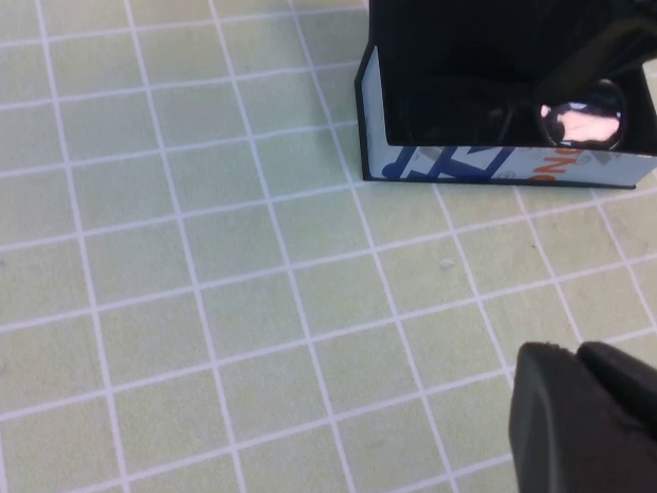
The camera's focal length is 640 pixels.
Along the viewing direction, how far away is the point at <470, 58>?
35 centimetres
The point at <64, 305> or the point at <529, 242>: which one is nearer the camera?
The point at <64, 305>
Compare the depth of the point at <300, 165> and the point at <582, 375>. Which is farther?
The point at <300, 165>
